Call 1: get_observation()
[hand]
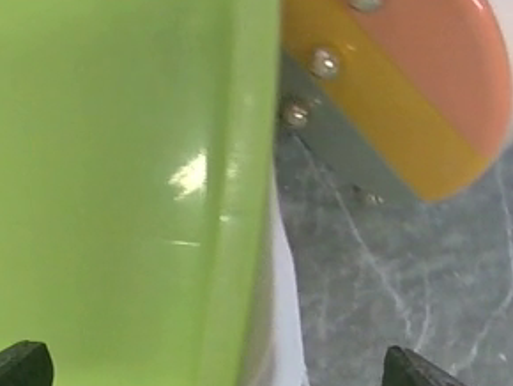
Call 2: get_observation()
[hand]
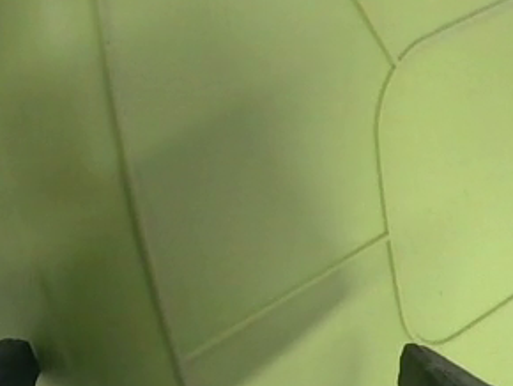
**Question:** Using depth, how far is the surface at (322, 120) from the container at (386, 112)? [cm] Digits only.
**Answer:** 1.9

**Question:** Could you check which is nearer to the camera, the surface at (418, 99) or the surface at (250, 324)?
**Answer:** surface at (250, 324)

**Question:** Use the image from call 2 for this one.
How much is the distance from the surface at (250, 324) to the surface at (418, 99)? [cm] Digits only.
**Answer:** 6.5

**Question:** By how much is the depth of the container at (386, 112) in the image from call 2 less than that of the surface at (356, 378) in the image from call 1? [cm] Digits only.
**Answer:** 36.7

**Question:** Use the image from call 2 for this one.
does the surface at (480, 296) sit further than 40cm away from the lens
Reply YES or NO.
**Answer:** NO.

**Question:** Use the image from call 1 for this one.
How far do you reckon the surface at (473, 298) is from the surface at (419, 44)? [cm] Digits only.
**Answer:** 25.1

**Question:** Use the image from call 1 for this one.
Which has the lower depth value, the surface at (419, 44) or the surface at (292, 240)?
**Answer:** surface at (419, 44)

